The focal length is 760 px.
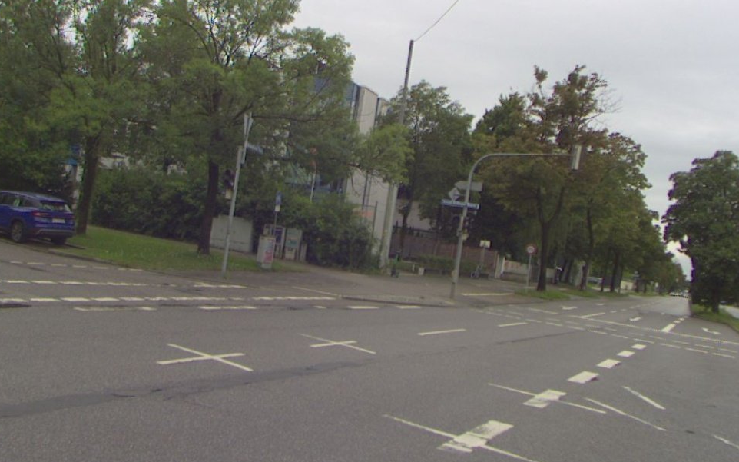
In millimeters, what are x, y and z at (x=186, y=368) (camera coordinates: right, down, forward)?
(-1949, 1404, 7873)

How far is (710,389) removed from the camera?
13.2 m

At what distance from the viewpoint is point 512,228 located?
65193 millimetres

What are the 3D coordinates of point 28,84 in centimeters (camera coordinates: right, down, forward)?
(-1394, -577, 2994)

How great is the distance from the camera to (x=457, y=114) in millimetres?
47309

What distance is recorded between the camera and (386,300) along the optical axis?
929 inches

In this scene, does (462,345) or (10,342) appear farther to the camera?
(462,345)

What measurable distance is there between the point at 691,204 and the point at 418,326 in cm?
4360

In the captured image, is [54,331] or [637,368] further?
[637,368]

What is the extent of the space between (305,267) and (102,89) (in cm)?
1171

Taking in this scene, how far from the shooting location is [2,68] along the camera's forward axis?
28.5 meters

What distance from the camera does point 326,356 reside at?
10.4 m

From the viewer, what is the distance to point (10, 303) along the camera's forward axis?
35.9ft

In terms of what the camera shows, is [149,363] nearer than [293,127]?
Yes

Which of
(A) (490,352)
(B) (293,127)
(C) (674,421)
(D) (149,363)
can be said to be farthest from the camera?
(B) (293,127)

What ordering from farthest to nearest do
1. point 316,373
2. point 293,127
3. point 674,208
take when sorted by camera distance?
point 674,208 > point 293,127 > point 316,373

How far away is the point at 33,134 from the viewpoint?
1756 inches

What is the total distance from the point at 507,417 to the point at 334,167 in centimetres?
1978

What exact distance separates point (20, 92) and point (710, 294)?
45528 millimetres

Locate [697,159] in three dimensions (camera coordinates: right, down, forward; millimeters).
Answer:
(23202, -4835, 56593)

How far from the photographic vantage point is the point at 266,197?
3377cm

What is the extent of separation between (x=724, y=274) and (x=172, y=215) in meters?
35.4

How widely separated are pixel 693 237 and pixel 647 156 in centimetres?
1296
